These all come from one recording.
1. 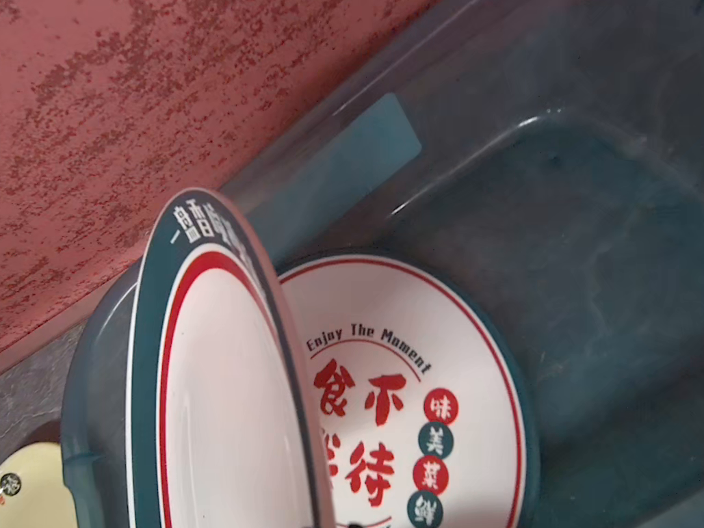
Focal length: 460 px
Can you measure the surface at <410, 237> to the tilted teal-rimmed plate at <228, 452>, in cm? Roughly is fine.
17 cm
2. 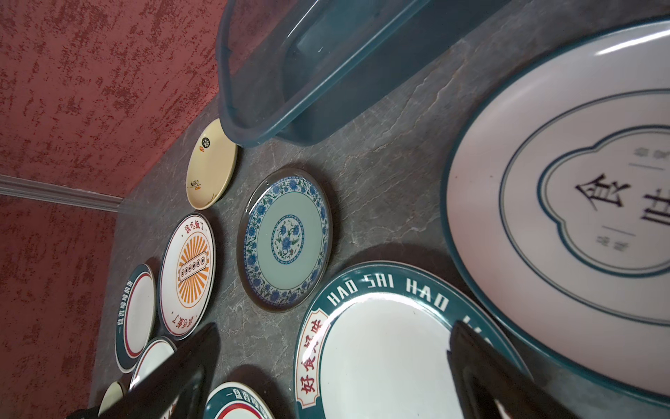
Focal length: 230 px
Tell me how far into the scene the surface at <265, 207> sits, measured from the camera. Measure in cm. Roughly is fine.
31 cm
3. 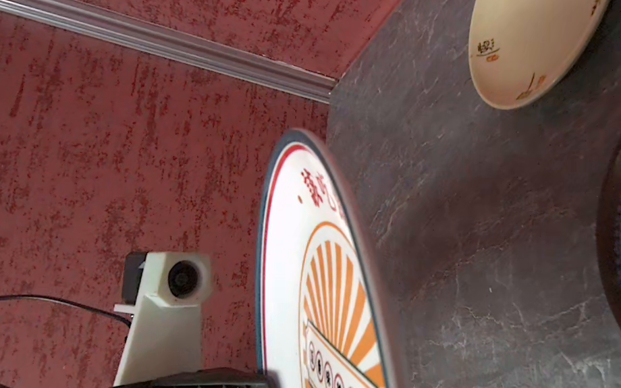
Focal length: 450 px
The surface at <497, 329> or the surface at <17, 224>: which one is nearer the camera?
the surface at <497, 329>
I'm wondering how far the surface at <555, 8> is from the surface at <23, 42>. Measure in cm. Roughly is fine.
79 cm
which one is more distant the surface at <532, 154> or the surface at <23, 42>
the surface at <23, 42>
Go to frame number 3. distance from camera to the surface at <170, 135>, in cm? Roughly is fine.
84 cm
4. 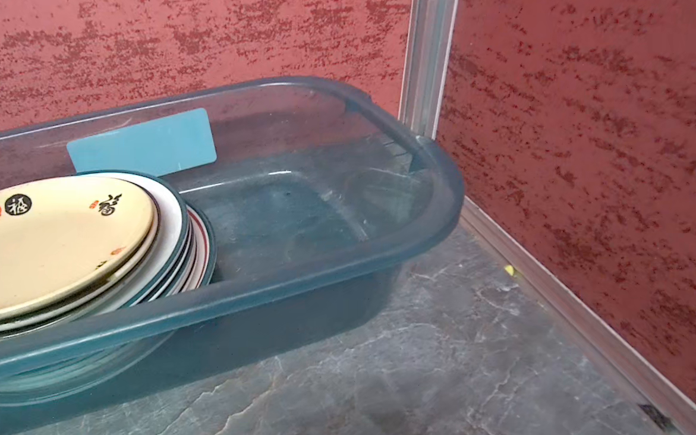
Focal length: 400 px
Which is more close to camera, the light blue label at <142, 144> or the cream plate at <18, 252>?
the cream plate
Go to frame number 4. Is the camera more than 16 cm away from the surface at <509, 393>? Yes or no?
yes
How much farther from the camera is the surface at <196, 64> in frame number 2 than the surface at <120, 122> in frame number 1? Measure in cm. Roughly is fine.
17 cm
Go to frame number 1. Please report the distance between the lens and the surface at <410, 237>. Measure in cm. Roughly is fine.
29 cm
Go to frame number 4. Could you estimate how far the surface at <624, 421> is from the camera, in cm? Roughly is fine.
23 cm
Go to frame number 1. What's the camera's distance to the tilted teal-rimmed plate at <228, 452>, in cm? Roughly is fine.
15 cm
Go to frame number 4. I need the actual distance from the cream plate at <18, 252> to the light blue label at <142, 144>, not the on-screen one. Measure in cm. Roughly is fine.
14 cm
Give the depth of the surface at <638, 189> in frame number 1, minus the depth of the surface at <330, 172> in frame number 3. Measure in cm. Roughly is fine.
13 cm
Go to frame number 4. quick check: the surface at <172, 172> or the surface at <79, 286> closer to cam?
the surface at <79, 286>
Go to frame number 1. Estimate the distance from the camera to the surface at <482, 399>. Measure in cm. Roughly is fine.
23 cm
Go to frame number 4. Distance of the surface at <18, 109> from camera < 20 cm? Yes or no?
no
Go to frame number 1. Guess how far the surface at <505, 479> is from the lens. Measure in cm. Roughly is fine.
22 cm
